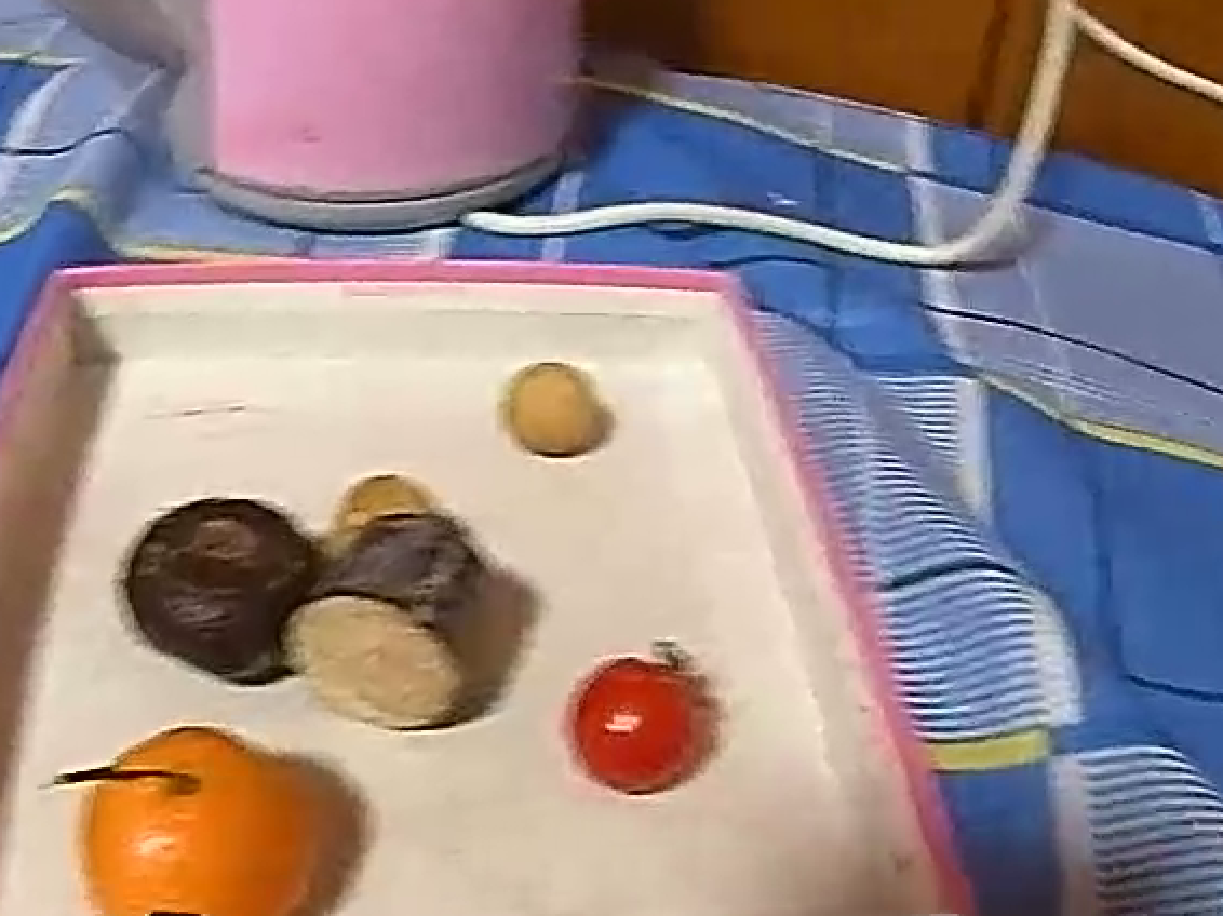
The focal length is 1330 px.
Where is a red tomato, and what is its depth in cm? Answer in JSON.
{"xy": [638, 716], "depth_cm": 24.8}
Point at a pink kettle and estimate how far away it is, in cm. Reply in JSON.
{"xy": [361, 3], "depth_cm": 36.1}
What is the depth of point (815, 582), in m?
0.285
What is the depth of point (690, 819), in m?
0.258
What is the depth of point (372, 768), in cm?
25.9
